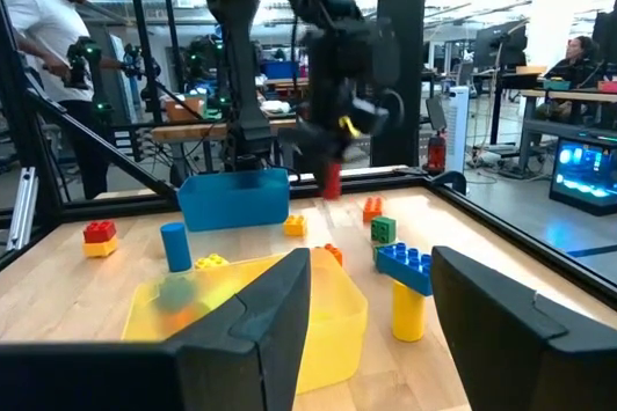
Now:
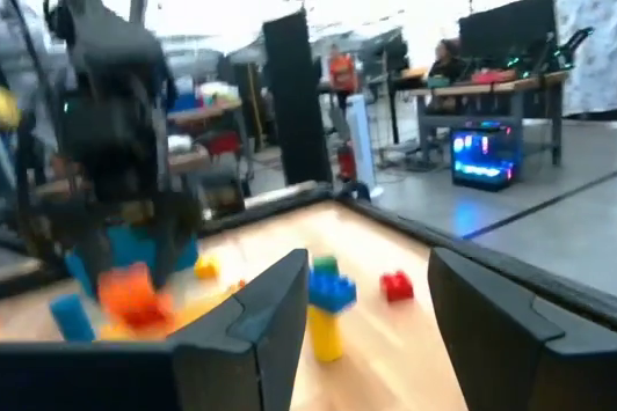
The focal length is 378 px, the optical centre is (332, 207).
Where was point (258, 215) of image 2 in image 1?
[350, 187]
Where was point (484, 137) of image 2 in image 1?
[598, 152]
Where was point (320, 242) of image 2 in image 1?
[407, 224]
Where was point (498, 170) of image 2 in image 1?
[607, 192]
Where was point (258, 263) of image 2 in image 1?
[344, 232]
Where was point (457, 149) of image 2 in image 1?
[562, 161]
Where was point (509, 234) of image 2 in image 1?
[607, 264]
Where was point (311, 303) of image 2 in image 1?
[400, 278]
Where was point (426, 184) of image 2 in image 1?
[517, 192]
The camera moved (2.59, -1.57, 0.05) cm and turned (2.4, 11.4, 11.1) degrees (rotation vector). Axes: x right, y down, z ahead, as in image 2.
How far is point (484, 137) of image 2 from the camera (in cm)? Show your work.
Match in image 1: (598, 152)
Lens distortion: small
Without the rotation = (598, 152) rotated by (-2.4, -11.4, -11.1) degrees = (485, 135)
Parallax in y = 135 - 137 = -2 px, too small to triangulate
Depth ≈ 318.8 cm
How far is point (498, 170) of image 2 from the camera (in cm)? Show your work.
Match in image 1: (607, 192)
Lens distortion: small
Without the rotation = (607, 192) rotated by (-2.4, -11.4, -11.1) degrees = (500, 169)
Parallax in x = 500 - 498 = 2 px, too small to triangulate
Depth ≈ 317.1 cm
